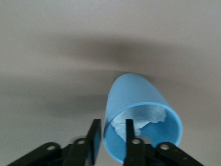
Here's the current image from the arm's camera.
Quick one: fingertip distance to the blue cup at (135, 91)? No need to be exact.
5 cm
